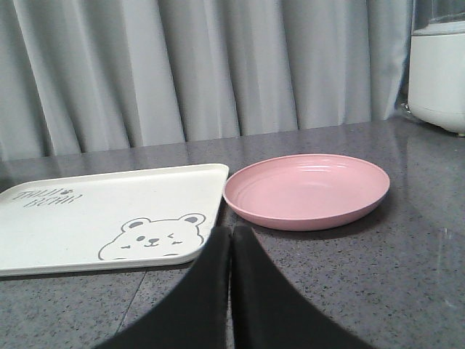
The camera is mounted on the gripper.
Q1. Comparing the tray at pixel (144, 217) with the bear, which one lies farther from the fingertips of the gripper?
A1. The tray

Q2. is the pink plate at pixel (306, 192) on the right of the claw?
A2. Yes

